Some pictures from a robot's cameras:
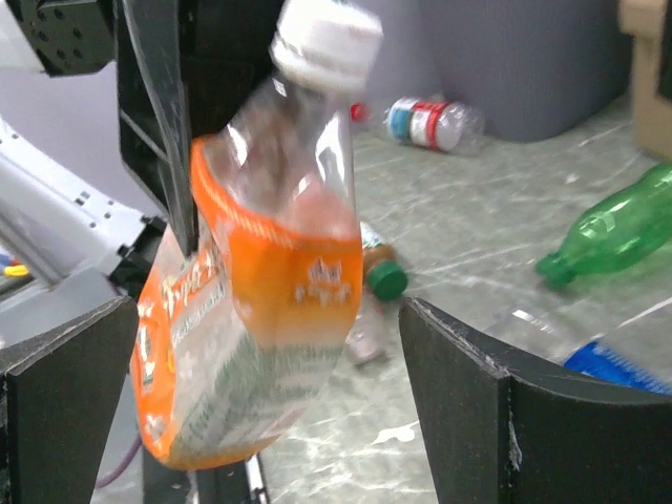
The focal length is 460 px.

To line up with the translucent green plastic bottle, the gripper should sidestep right.
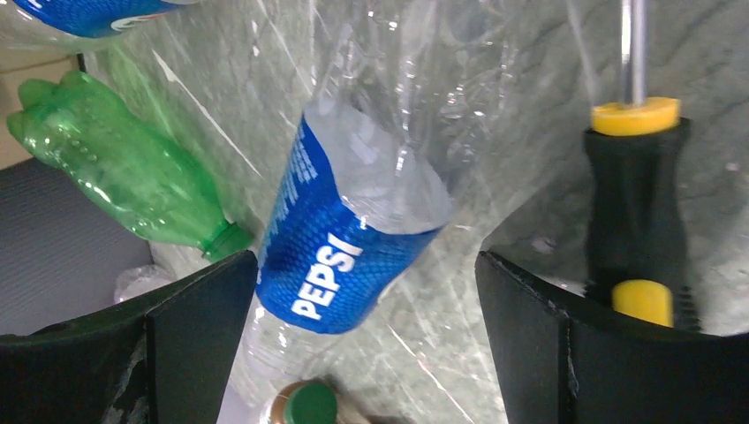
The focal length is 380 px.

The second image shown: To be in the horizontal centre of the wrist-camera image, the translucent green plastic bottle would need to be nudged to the right.
